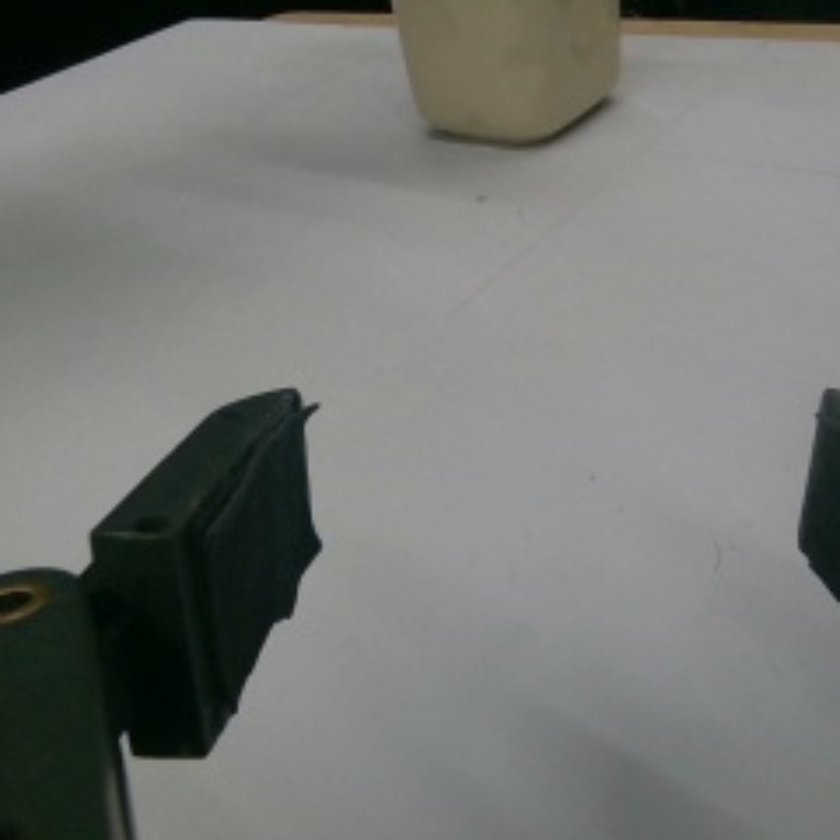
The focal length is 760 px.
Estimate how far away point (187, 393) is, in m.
0.233
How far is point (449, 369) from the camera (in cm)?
22.2
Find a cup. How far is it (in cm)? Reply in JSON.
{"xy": [509, 68], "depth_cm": 30.9}
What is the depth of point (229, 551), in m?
0.075
